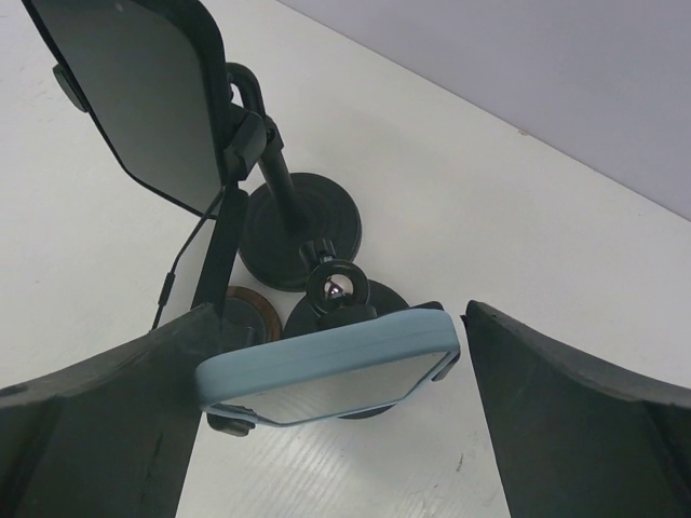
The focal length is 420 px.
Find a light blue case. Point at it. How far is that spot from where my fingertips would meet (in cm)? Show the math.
Where the fingertips would meet: pixel (342, 314), depth ≈ 14.9 cm
Light blue case: pixel (402, 342), depth ≈ 11.1 cm
Forward = object depth - fingertip depth = 11.1 - 14.9 = -3.8 cm
Right of the fingertips ≈ 1.6 cm
Down from the fingertips ≈ 0.3 cm
Distance = sqrt(forward^2 + right^2 + down^2) = sqrt((-3.8)^2 + 1.6^2 + 0.3^2) = 4.1 cm
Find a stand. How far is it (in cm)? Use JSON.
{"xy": [298, 207], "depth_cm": 33.9}
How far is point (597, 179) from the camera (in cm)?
38.8
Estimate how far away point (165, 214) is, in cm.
39.9
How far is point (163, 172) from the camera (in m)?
0.223
